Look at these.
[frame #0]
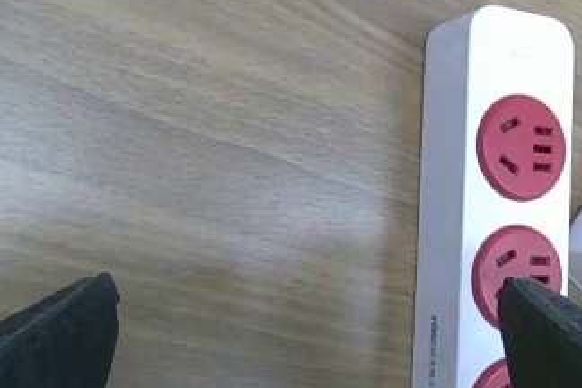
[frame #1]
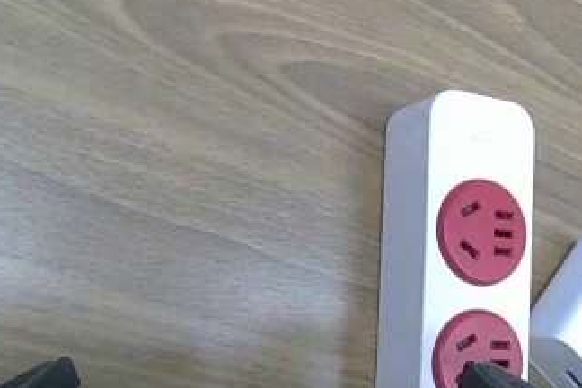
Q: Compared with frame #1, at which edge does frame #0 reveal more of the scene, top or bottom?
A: bottom
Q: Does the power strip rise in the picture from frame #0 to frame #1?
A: no
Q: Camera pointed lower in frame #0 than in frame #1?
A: yes
